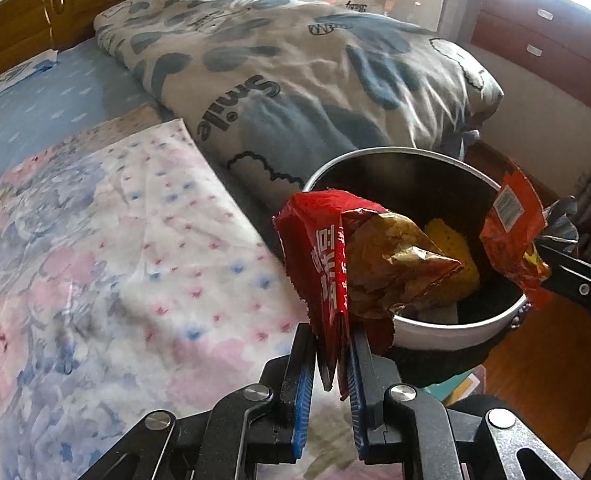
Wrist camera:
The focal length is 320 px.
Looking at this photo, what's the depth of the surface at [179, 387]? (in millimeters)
162mm
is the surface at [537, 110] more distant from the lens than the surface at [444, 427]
yes
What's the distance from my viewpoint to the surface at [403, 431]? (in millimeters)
65mm
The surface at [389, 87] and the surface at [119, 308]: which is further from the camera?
the surface at [389, 87]
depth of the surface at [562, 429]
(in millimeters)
589mm
